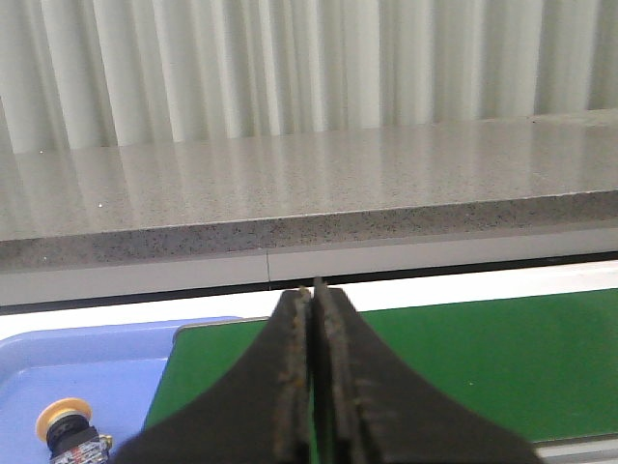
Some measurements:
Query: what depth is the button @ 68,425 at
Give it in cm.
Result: About 34.4 cm.
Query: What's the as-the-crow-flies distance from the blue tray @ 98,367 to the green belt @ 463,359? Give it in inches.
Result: Somewhere around 13.4 in.
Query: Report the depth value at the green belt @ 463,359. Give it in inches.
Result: 13.1 in from the camera.
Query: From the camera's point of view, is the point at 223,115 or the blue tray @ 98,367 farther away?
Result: The point at 223,115 is farther.
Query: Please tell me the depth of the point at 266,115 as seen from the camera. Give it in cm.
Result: Estimated at 106.8 cm.
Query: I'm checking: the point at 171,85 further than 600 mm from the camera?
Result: Yes
